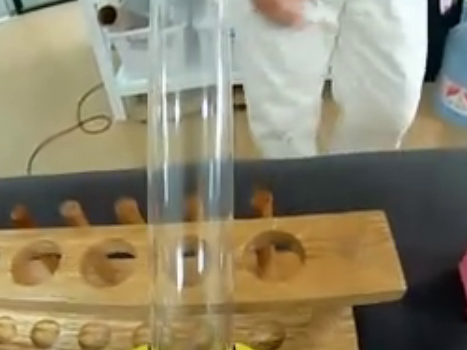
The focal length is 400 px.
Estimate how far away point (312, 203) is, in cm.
25.6
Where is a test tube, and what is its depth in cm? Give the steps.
Pixel: (187, 36)
Opposite edges: (152, 269), (232, 269)
Apparent size = 232 - 152 = 80 px
Physical size ≈ 2.1 cm
Depth = focal length × physical size / apparent size = 400 × 2.1 / 80 = 10.5 cm
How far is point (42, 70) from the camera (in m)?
2.060
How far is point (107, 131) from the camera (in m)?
1.602
